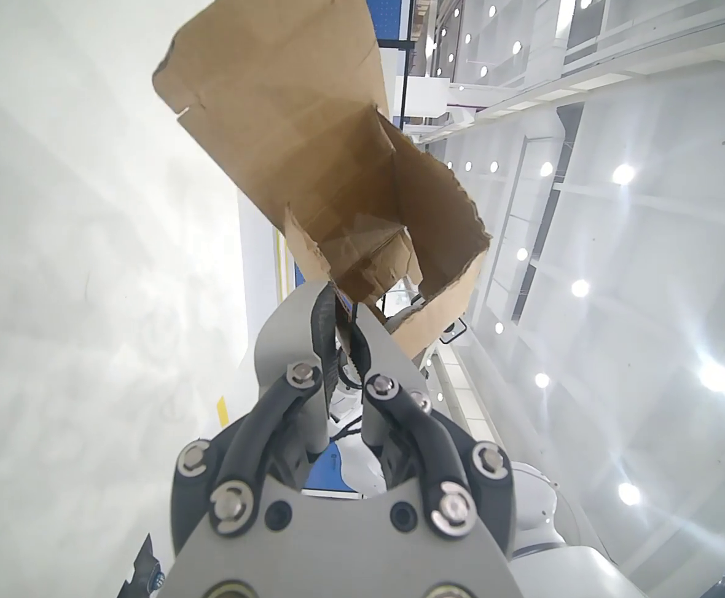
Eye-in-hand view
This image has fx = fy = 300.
Operator: How far back is the surface at (486, 393) relative to the surface at (628, 137), as seen by the camera?
A. 0.23 metres
B. 0.49 metres
C. 1.03 metres
D. 2.17 metres
Robot: D. 2.17 metres
Operator: How far back is the surface at (491, 163) relative to the surface at (569, 522), as seen by the camera?
A. 1.49 metres
B. 2.32 metres
Robot: B. 2.32 metres
Operator: How far back is the surface at (168, 37) relative to the surface at (37, 484), as seen by the camera?
A. 0.07 metres
B. 0.12 metres
Robot: B. 0.12 metres
Operator: quick q: the surface at (664, 278) under 2 metres from the cam?
A. Yes
B. No
Robot: B. No
